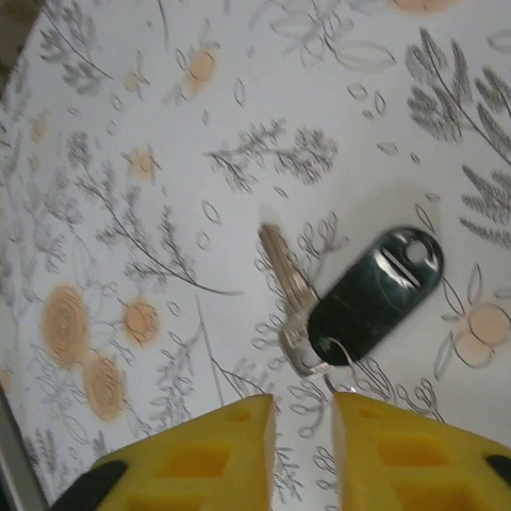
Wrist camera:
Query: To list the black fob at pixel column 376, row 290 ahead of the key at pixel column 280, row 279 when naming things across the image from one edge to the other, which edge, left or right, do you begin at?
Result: right
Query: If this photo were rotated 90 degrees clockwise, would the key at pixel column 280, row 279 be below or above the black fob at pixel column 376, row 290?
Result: above
